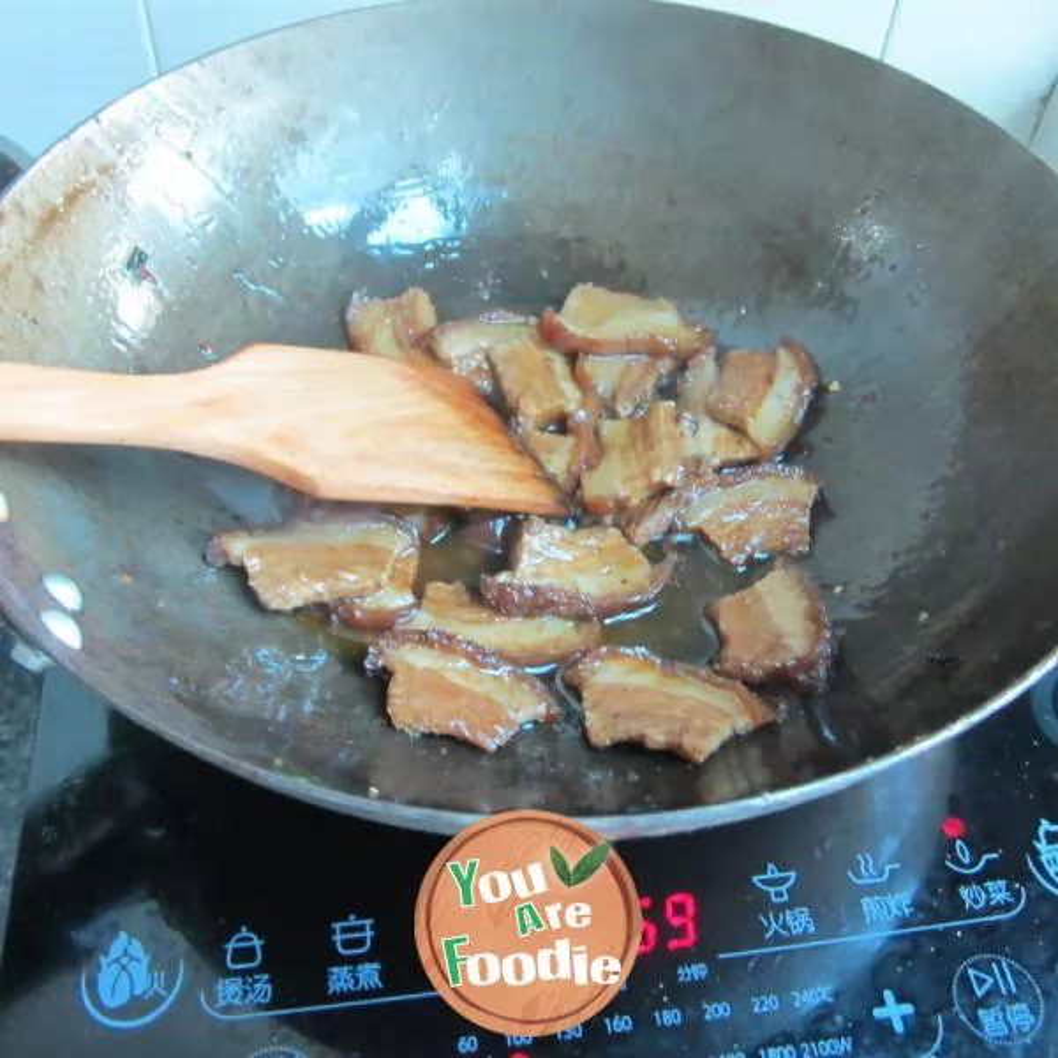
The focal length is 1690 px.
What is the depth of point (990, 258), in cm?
52.9
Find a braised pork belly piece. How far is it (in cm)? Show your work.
Location: (325, 561)
Opposite edges: (207, 559), (417, 565)
Size in pixels = √((417 - 207)² + (565 - 559)²) = 210 px
Actual size ≈ 6.3 cm
Distance from the camera = focal length × actual size / size in pixels = 1690 × 6.3 / 210 = 50.7 cm
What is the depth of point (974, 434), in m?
0.518
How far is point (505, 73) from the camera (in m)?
0.581
